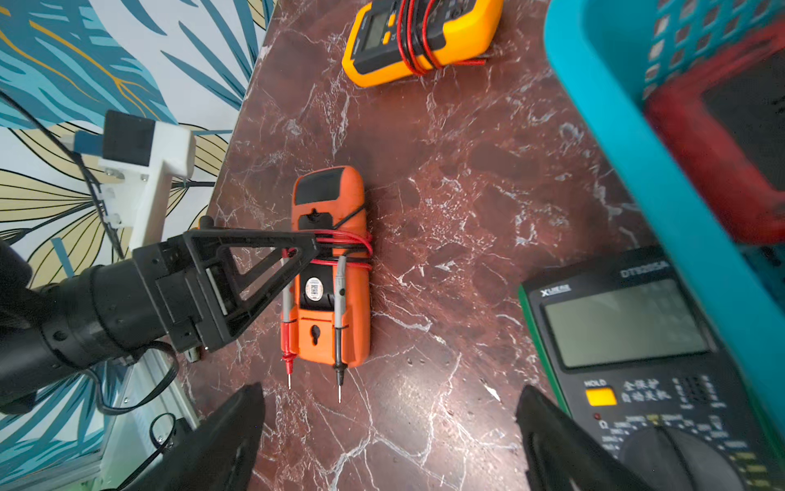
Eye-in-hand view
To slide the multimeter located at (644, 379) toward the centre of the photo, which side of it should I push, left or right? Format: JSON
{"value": "right"}
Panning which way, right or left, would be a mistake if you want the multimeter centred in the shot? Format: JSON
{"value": "left"}
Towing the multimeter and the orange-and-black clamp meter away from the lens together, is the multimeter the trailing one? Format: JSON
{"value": "yes"}
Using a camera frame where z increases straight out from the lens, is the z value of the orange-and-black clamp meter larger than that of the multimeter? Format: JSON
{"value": "yes"}
